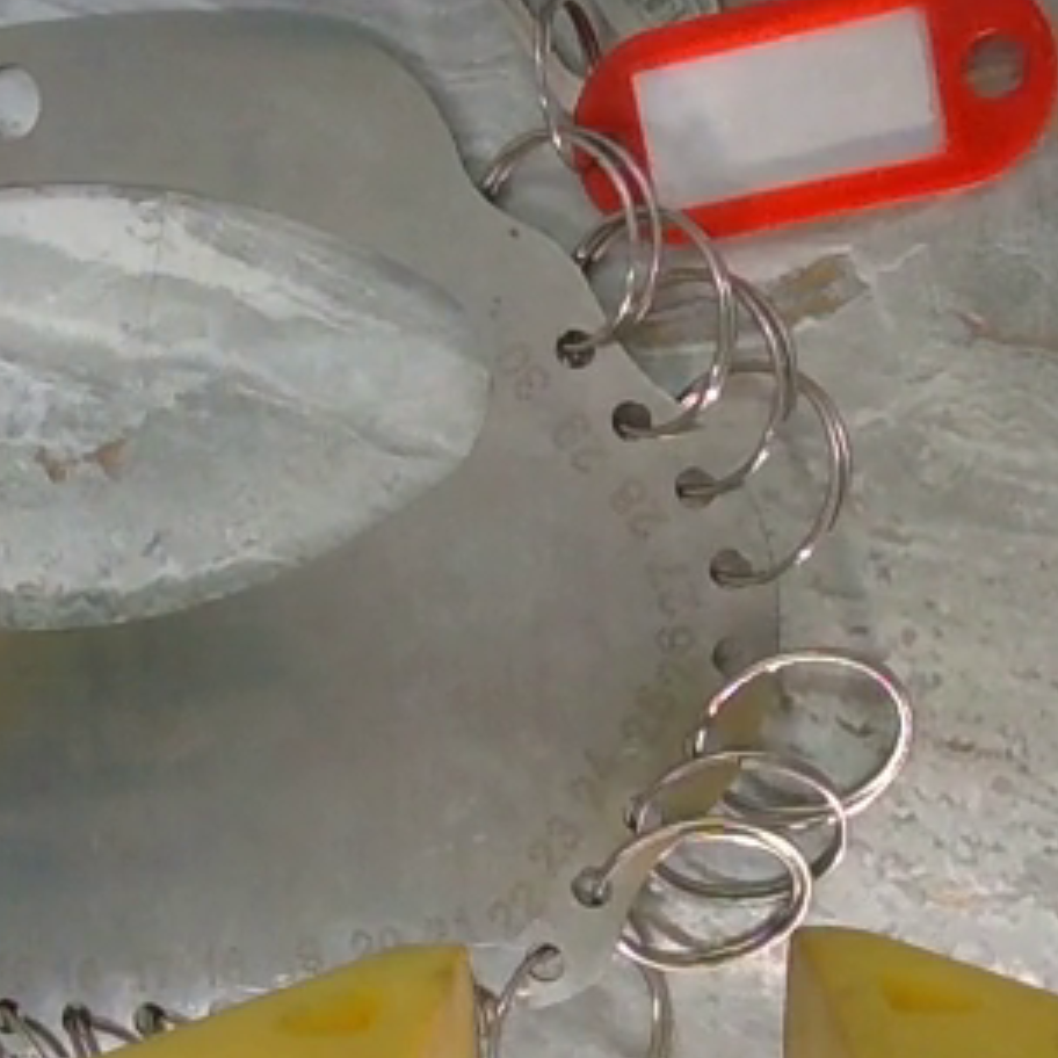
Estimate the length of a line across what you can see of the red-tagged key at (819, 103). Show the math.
Physical span ≈ 4.4 cm
Opposite edges: (629, 146), (1057, 50)
Span in pixels = √((1057 - 629)² + (146 - 50)²) = 439 px
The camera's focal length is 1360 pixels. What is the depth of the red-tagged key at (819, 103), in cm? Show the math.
Distance from the camera = focal length · physical span / span in pixels = 1360 · 4.4 / 439 = 13.6 cm
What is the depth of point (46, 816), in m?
0.168
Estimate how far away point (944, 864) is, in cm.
14.5
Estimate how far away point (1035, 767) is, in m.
0.142
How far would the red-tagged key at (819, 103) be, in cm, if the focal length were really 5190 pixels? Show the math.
Distance from the camera = focal length · physical span / span in pixels = 5190 · 4.4 / 439 = 52.0 cm
